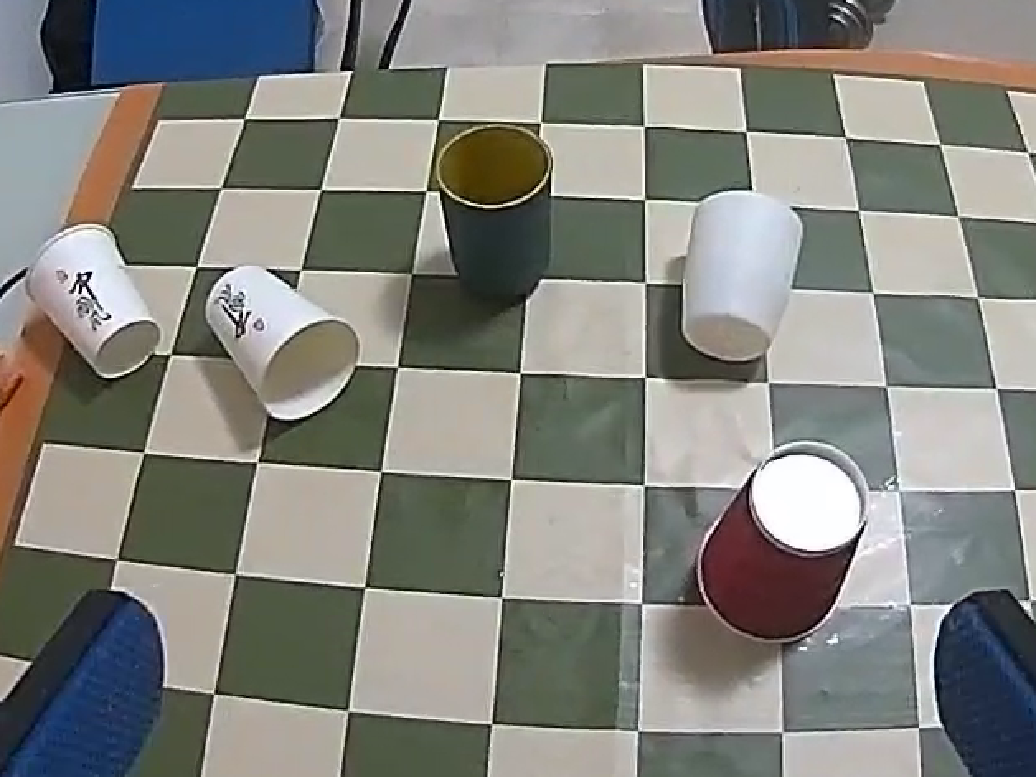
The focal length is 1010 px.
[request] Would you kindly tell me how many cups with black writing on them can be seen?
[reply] Two
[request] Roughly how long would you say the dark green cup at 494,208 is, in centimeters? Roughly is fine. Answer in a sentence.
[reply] The longest measurement of the dark green cup at 494,208 is around 12 centimetres.
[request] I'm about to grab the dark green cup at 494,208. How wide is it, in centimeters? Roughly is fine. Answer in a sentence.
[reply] The true width of the dark green cup at 494,208 is 7 centimetres.
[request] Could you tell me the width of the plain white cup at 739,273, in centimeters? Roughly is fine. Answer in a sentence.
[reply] The real width of the plain white cup at 739,273 is roughly 7 centimetres.
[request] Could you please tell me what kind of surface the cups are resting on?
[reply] A green and cream checkered surface
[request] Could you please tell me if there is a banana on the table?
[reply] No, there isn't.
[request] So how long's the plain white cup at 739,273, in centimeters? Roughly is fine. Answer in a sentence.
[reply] Physically, the plain white cup at 739,273 is about 11 centimetres in length.
